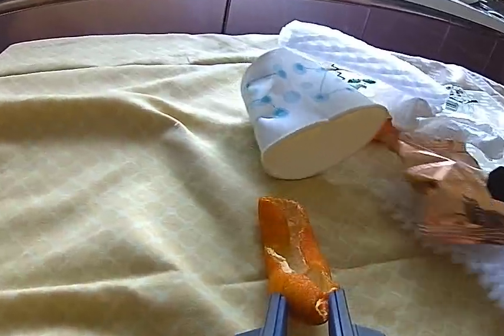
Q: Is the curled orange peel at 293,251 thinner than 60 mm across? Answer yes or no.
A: yes
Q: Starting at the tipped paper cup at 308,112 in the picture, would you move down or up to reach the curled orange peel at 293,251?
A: down
